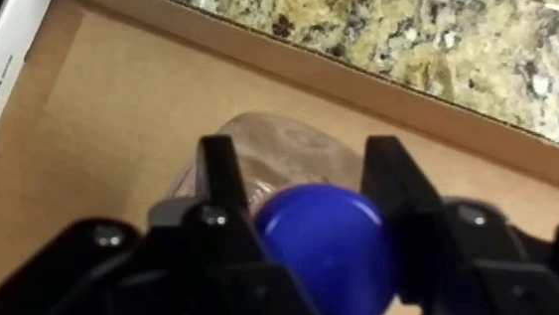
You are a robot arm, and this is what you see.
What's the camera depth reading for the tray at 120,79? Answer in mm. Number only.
322
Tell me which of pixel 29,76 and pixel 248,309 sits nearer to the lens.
pixel 248,309
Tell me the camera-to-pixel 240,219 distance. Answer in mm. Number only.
133
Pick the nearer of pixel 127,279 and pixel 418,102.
pixel 127,279
